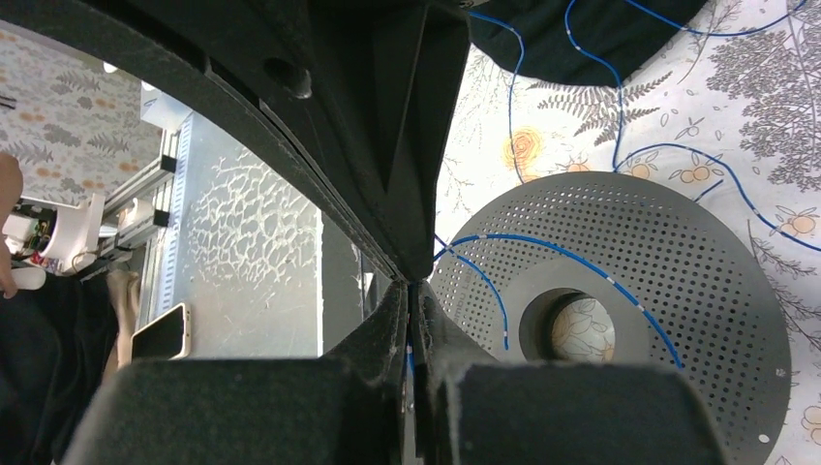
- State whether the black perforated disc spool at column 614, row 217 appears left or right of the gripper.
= right
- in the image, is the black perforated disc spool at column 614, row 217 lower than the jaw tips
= no
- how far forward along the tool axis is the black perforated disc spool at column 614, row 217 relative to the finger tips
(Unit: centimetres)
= 8.1
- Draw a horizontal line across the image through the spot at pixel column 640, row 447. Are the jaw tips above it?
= yes
